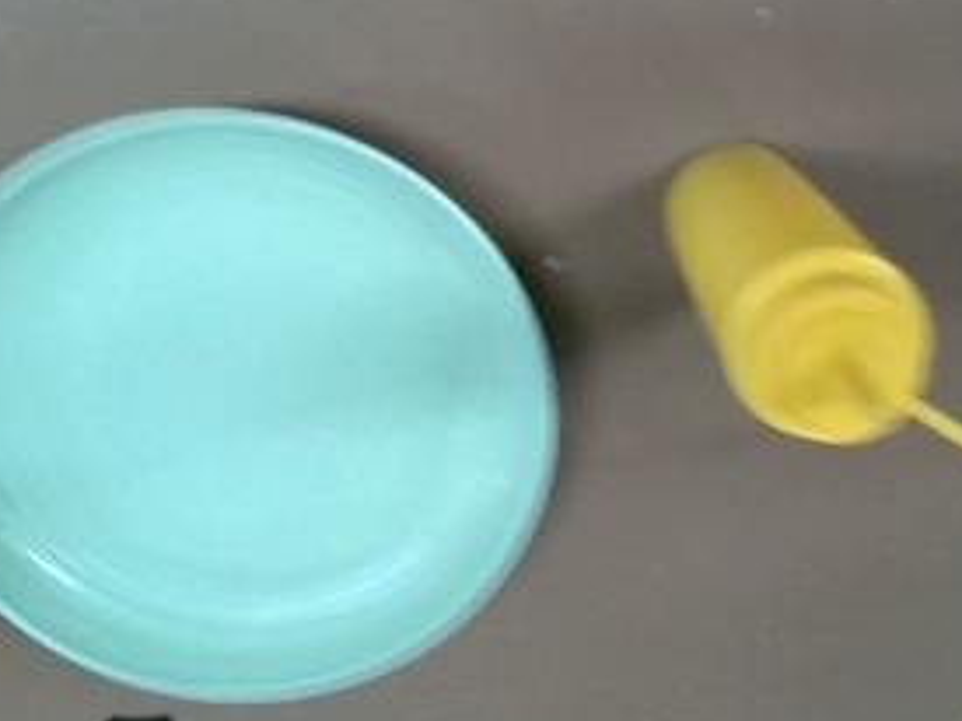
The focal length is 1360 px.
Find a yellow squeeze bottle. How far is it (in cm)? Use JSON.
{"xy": [795, 295], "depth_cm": 31.2}
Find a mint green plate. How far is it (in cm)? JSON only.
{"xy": [225, 404], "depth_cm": 44.1}
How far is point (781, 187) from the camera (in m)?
0.387
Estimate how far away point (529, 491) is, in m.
0.444
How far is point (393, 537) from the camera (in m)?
0.460
